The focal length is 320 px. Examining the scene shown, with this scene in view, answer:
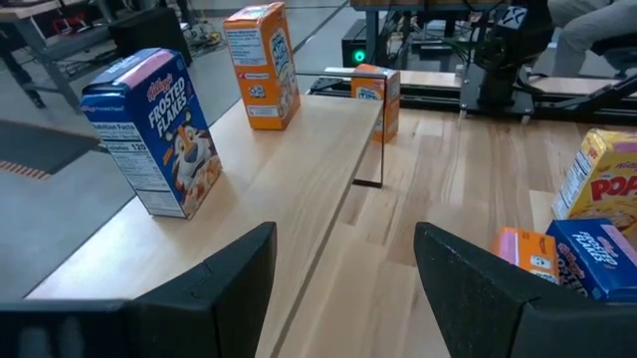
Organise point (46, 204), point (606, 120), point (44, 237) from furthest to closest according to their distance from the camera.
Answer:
point (46, 204) → point (44, 237) → point (606, 120)

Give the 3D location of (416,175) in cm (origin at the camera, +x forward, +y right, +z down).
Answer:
(51.4, 15.3, -1.0)

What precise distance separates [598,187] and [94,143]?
2.863 meters

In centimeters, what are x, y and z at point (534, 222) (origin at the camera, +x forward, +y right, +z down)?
(42.0, 28.2, 5.3)

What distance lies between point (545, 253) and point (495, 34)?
1.450 ft

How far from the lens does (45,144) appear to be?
2442 millimetres

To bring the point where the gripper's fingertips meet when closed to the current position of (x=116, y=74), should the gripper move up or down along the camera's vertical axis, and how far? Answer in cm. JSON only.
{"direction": "up", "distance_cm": 9.1}

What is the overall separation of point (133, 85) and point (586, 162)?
0.448 meters

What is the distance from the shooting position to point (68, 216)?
71.07 inches

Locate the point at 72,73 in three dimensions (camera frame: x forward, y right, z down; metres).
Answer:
(2.877, -2.241, -0.981)

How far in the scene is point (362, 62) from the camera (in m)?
2.157

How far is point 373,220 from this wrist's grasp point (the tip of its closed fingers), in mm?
351

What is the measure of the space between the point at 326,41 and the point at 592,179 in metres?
3.545

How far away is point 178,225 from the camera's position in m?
0.279

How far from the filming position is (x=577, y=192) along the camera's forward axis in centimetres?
37.1

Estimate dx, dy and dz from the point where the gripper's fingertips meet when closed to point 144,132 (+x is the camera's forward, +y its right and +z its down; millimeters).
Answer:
(113, -132, -53)

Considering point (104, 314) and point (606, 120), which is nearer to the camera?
point (104, 314)

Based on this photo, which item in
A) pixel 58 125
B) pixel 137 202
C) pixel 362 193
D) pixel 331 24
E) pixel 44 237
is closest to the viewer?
pixel 137 202

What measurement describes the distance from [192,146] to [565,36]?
2.069 m

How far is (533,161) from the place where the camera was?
1.666ft

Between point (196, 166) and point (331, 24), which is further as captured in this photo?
point (331, 24)

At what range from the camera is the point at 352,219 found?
45.9 centimetres

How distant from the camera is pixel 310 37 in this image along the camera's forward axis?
11.713 feet

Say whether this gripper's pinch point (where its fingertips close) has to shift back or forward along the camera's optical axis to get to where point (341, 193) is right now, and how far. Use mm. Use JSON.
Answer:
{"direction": "forward", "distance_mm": 179}

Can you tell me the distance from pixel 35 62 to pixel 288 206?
4278mm

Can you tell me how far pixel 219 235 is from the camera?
0.265m

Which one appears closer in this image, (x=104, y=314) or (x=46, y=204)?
(x=104, y=314)
